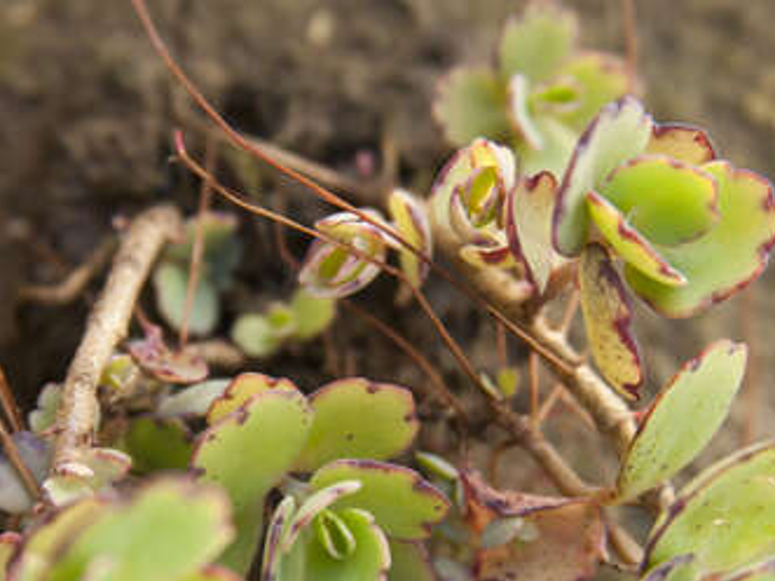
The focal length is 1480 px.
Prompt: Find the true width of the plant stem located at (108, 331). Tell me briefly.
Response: About 7mm across.

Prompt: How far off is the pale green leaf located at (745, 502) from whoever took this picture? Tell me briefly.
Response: Estimated at 242mm.

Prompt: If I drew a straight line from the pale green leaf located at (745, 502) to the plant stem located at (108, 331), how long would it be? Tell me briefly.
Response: Estimated: 118mm.

